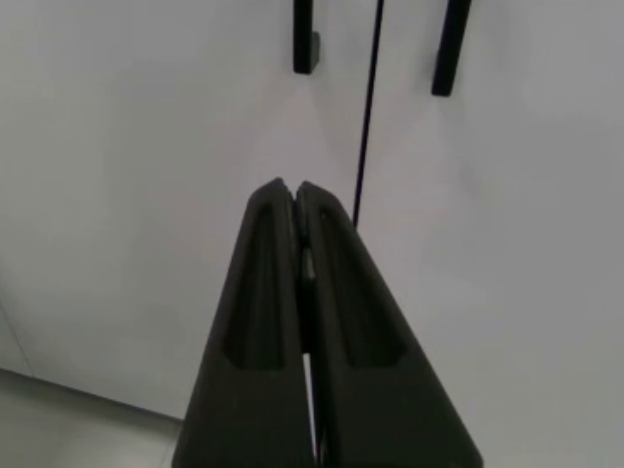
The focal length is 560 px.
Query: I want to know how far the spot at (x=551, y=35) is from the spot at (x=463, y=179). [m] A rough figure will do.
Result: 0.10 meters
Query: what depth is the spot at (x=463, y=179) at
[m] A rough figure will do.
Result: 0.36 meters
Query: Can you tell if the spot at (x=588, y=374) is more than 1 meter away from the camera?
Result: no
Query: Am I right that the spot at (x=38, y=405) is closer to the camera than the spot at (x=11, y=264), or not?
Result: no
Query: Give me the direct distance from the spot at (x=588, y=374) to the spot at (x=38, y=405). [m] A rough figure will do.
Result: 0.69 meters
Query: At what distance from the camera does the spot at (x=242, y=74) appear? [m] A rough figure will do.
Result: 0.35 meters
Query: Where along the depth axis is the spot at (x=551, y=35), counting from the camera? [m] A rough figure will do.
Result: 0.30 meters
Query: depth from camera for the spot at (x=175, y=403)
[m] A rough figure will do.
Result: 0.64 meters
